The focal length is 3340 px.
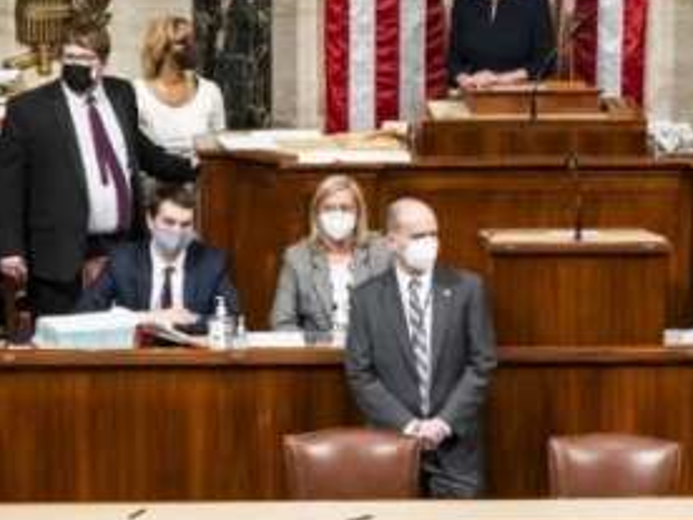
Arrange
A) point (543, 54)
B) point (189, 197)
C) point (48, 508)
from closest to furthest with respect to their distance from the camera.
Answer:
point (48, 508) → point (189, 197) → point (543, 54)

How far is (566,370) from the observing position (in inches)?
445

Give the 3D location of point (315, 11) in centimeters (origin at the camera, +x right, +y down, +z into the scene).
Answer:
(-15, -122, 1636)

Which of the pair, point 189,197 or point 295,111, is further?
point 295,111

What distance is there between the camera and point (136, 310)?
12.0 m

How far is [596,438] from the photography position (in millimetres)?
10429

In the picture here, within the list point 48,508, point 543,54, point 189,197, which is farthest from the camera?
point 543,54

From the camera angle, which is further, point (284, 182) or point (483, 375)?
point (284, 182)

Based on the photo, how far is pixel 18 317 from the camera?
13.5 m

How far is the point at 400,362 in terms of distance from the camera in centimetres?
1102

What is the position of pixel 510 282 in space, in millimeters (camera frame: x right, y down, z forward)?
(560, 77, 11382)

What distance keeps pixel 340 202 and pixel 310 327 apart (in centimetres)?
48

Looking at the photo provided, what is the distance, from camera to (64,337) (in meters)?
11.4

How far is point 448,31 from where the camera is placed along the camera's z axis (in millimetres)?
15233

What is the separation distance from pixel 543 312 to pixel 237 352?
3.46 ft

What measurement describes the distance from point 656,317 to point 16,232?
2876 mm

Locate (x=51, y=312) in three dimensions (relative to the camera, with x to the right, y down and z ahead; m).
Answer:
(-1.15, 0.20, 13.07)

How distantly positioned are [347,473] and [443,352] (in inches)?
32.0

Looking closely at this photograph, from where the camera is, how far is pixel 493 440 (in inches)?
450

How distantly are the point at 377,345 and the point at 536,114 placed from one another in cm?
235

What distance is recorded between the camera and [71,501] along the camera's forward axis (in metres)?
11.4

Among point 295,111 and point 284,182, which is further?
point 295,111

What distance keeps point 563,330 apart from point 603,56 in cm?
504
